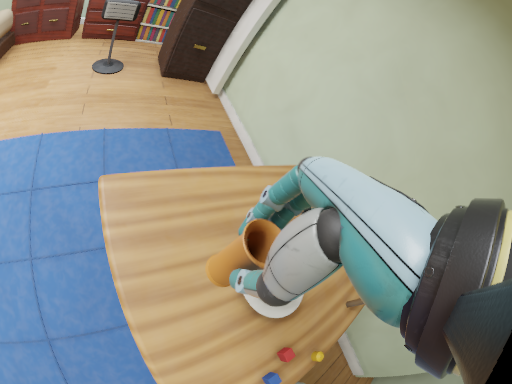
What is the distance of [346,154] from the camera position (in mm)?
1153

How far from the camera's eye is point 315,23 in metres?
1.113

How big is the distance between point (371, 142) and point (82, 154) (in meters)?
1.759

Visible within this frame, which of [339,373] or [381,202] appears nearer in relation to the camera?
[381,202]

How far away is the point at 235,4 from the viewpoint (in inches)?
52.01

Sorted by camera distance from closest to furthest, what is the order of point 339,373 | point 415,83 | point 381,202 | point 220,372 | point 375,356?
point 381,202 < point 220,372 < point 415,83 < point 375,356 < point 339,373

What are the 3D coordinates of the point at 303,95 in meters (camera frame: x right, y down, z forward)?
(0.341, -0.692, 1.324)

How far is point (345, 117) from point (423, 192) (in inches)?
25.24

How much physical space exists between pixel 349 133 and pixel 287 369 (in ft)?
3.928

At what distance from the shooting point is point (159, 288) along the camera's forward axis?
0.310 metres

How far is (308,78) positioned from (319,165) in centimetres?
143.7

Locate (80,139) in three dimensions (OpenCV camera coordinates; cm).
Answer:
(-116.7, -34.9, 97.0)

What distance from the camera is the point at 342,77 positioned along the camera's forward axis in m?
1.077

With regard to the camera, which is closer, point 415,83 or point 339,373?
point 415,83

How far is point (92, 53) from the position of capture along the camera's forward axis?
1.380 metres

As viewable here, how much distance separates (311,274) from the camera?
8.7 centimetres

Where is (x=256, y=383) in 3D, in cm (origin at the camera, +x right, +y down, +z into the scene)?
(0.1, 38.7, 28.3)

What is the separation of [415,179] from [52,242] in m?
1.903

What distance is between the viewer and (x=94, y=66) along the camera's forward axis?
51.19 inches

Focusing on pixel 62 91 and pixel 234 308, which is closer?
pixel 234 308

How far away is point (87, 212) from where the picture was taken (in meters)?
0.829

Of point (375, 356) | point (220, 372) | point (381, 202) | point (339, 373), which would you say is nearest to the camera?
point (381, 202)

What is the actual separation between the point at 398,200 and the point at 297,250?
4.9cm
